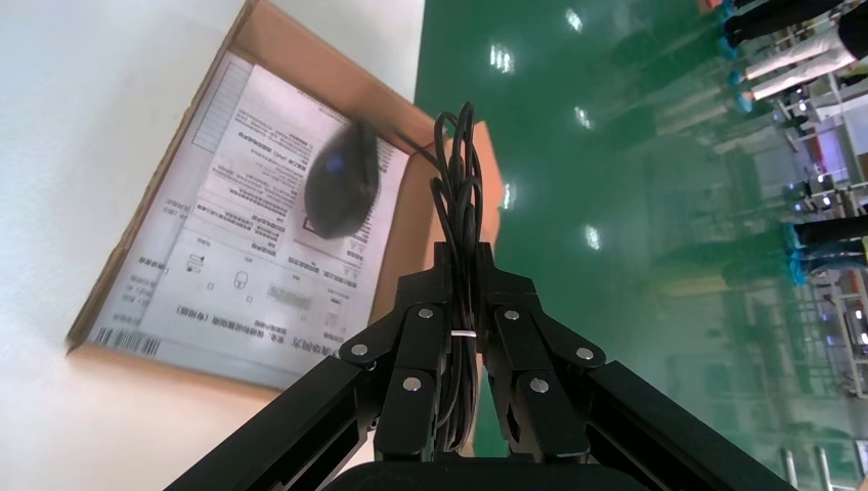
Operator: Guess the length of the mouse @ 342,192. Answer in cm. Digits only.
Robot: 8.4
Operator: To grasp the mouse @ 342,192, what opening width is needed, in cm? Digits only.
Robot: 5.3
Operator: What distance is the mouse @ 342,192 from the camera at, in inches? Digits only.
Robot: 12.6
